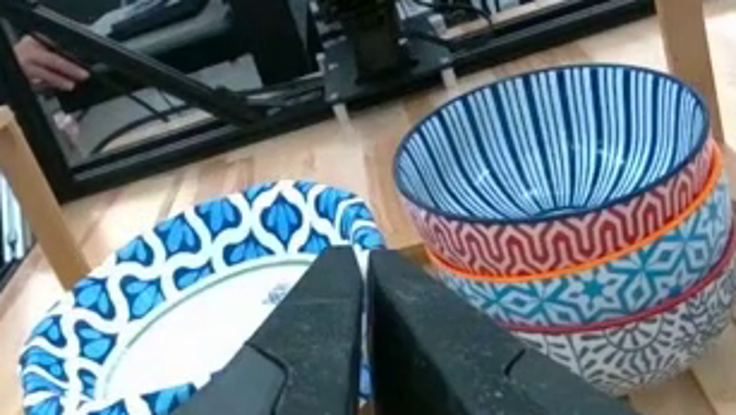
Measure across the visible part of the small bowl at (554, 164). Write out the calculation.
Actual size ≈ 11.4 cm
Edge pixels: (413, 217), (705, 113)
Size in pixels = √((705 − 413)² + (217 − 113)²) = 310 px
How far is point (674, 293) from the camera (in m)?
0.277
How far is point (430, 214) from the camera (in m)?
0.292
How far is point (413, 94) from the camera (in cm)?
75.9
